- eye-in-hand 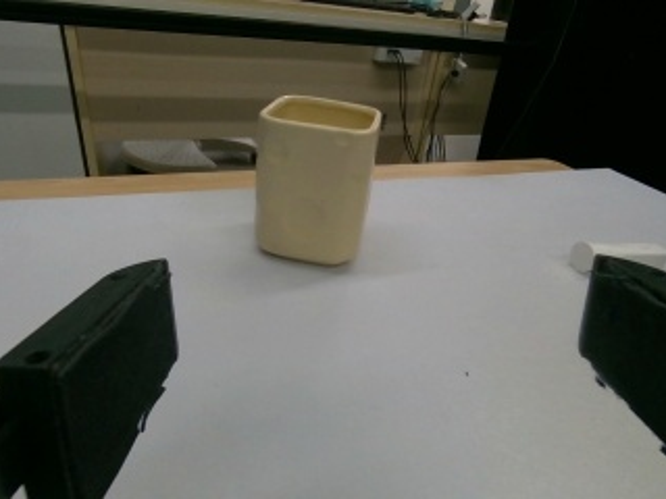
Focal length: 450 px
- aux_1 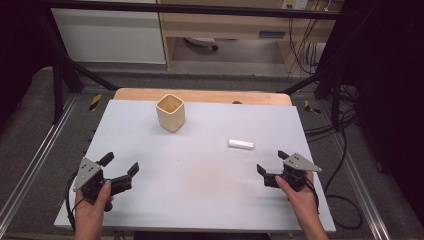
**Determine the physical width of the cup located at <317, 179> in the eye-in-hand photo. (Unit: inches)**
3.2 in

